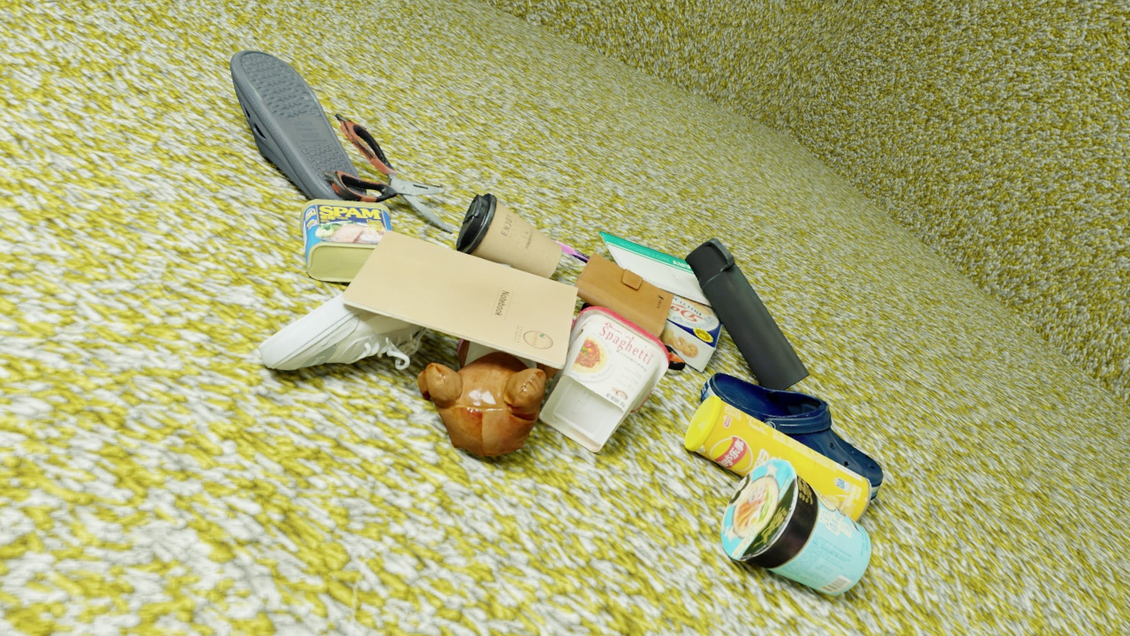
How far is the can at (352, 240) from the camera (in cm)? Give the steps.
Edge pixels: (301, 229), (391, 229)
Physical size across the view ≈ 10.2 cm
Size in pixels = 391 − 301 = 90 px
Focal length ≈ 810 px
Distance from the camera = focal length × physical size / size in pixels = 810 × 10.2 / 90 = 91.8 cm
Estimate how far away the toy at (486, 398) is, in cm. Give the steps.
Edge pixels: (417, 379), (537, 417)
Physical size across the view ≈ 12.6 cm
Size in pixels = √((537 − 417)² + (417 − 379)²) = 126 px
Distance from the camera = focal length × physical size / size in pixels = 810 × 12.6 / 126 = 81.0 cm
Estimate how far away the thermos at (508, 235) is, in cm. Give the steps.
Edge pixels: (462, 224), (561, 255)
Physical size across the view ≈ 14.2 cm
Size in pixels = √((561 − 462)² + (255 − 224)²) = 104 px
Distance from the camera = focal length × physical size / size in pixels = 810 × 14.2 / 104 = 110.6 cm
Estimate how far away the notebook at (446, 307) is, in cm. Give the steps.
Edge pixels: (362, 265), (571, 329)
Physical size across the view ≈ 21.0 cm
Size in pixels = √((571 − 362)² + (329 − 265)²) = 219 px
Distance from the camera = focal length × physical size / size in pixels = 810 × 21.0 / 219 = 77.7 cm
